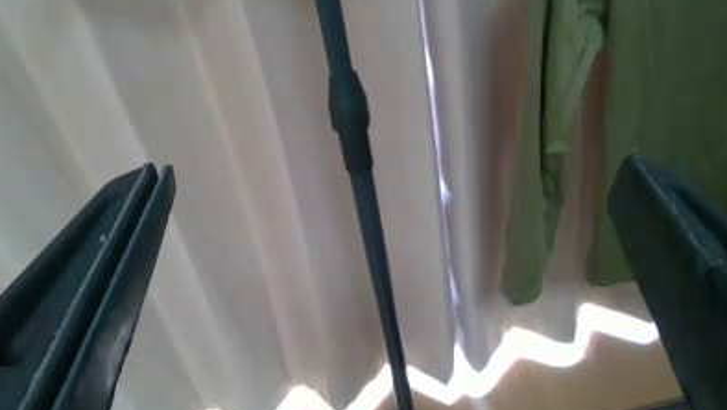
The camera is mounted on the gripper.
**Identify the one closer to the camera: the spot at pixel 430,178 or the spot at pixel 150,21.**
The spot at pixel 150,21.

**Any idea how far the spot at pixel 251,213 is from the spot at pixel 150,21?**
Straight line: 30.4cm.

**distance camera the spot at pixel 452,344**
Roughly 112.3cm.

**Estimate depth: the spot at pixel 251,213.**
Somewhere near 87.4cm.

